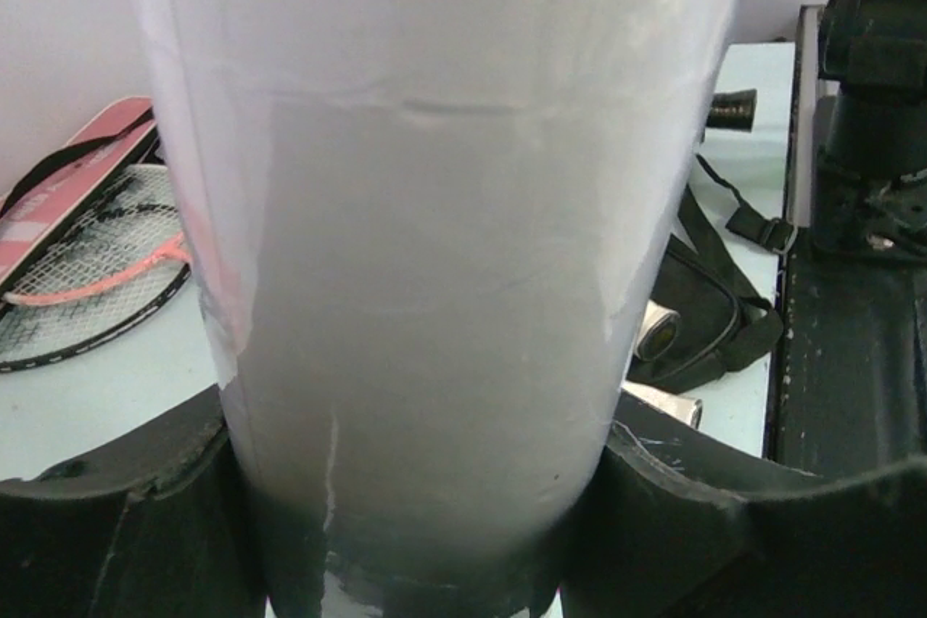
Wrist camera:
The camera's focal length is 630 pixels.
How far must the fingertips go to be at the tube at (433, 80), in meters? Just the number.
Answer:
0.105
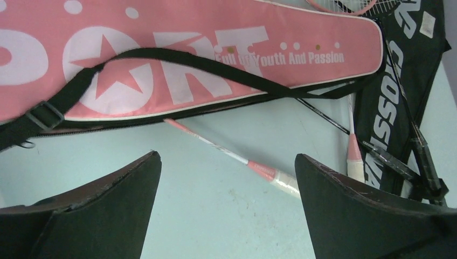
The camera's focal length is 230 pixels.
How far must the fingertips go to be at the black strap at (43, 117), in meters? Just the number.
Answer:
0.214
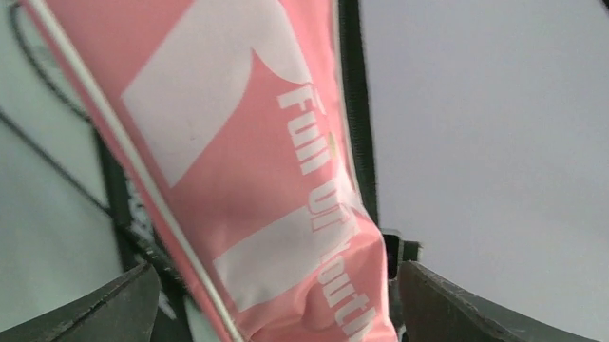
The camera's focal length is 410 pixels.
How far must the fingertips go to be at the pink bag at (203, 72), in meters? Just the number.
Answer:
0.071
